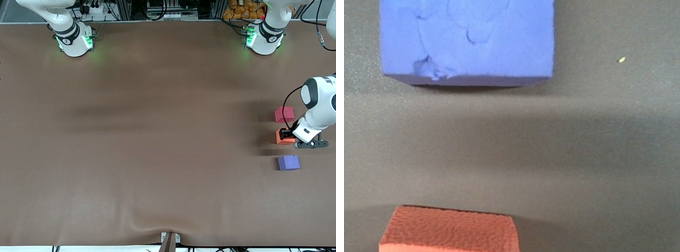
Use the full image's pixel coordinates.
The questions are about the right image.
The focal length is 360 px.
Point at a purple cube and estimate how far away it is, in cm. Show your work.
Pixel: (467, 5)
Edges: (379, 9), (554, 9)
Apparent size = 554 - 379 = 175 px
Physical size: about 6.1 cm
Distance from the camera = focal length * physical size / apparent size = 360 * 6.1 / 175 = 12.5 cm
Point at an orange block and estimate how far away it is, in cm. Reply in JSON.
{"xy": [449, 251], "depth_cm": 13.6}
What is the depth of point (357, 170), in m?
0.189
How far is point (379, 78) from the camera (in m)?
0.183
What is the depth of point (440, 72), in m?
0.129
